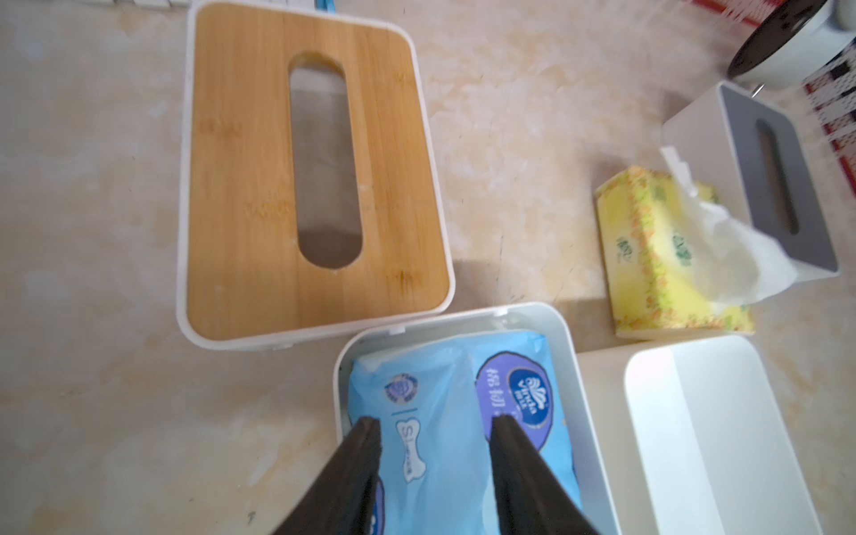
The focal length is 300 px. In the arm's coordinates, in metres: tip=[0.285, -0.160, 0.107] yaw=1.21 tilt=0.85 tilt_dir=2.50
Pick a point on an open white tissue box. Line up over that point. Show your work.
Open white tissue box: pixel (462, 318)
Spot straight below the gripper: (405, 419)
Error right in the picture ≈ 0.029 m
Error up in the picture ≈ 0.043 m
Picture right, in the arm's axes = (cos(yaw), sin(yaw)) = (cos(1.21), sin(1.21)) = (0.353, 0.936)
Picture up, in the arm's axes = (-sin(yaw), cos(yaw)) = (-0.936, 0.353)
Move = error right * picture right + error up * picture up = 0.029 * (0.353, 0.936) + 0.043 * (-0.936, 0.353) = (-0.030, 0.042) m
Target = tip + move = (0.285, -0.160) + (-0.030, 0.042) = (0.255, -0.118) m
Distance to move = sqrt((-0.030)^2 + 0.042^2) = 0.052 m
Lined up before the move (within 0.02 m)? 0.052 >= 0.02, so no
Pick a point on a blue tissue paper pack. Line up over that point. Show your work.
Blue tissue paper pack: pixel (440, 384)
Spot straight below the gripper: (405, 419)
Error right in the picture ≈ 0.015 m
Error up in the picture ≈ 0.013 m
Picture right, in the arm's axes = (cos(yaw), sin(yaw)) = (cos(1.21), sin(1.21)) = (0.353, 0.936)
Picture up, in the arm's axes = (-sin(yaw), cos(yaw)) = (-0.936, 0.353)
Move = error right * picture right + error up * picture up = 0.015 * (0.353, 0.936) + 0.013 * (-0.936, 0.353) = (-0.007, 0.019) m
Target = tip + move = (0.285, -0.160) + (-0.007, 0.019) = (0.278, -0.141) m
Distance to move = sqrt((-0.007)^2 + 0.019^2) = 0.02025 m
Lined up before the move (within 0.02 m)? 0.02025 >= 0.02, so no
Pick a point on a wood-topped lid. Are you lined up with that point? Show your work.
Wood-topped lid: pixel (260, 185)
Spot straight below the gripper: (405, 419)
Error right in the picture ≈ -0.073 m
Error up in the picture ≈ 0.097 m
Picture right, in the arm's axes = (cos(yaw), sin(yaw)) = (cos(1.21), sin(1.21)) = (0.353, 0.936)
Picture up, in the arm's axes = (-sin(yaw), cos(yaw)) = (-0.936, 0.353)
Move = error right * picture right + error up * picture up = -0.073 * (0.353, 0.936) + 0.097 * (-0.936, 0.353) = (-0.117, -0.034) m
Target = tip + move = (0.285, -0.160) + (-0.117, -0.034) = (0.168, -0.194) m
Distance to move = sqrt((-0.117)^2 + (-0.034)^2) = 0.122 m
Lined up (within 0.02 m)? 0.122 >= 0.02, so no
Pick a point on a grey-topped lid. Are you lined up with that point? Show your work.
Grey-topped lid: pixel (779, 185)
Spot straight below the gripper: (405, 419)
Error right in the picture ≈ 0.358 m
Error up in the picture ≈ 0.177 m
Picture right, in the arm's axes = (cos(yaw), sin(yaw)) = (cos(1.21), sin(1.21)) = (0.353, 0.936)
Picture up, in the arm's axes = (-sin(yaw), cos(yaw)) = (-0.936, 0.353)
Move = error right * picture right + error up * picture up = 0.358 * (0.353, 0.936) + 0.177 * (-0.936, 0.353) = (-0.039, 0.398) m
Target = tip + move = (0.285, -0.160) + (-0.039, 0.398) = (0.246, 0.238) m
Distance to move = sqrt((-0.039)^2 + 0.398^2) = 0.400 m
Lined up (within 0.02 m)? 0.400 >= 0.02, so no
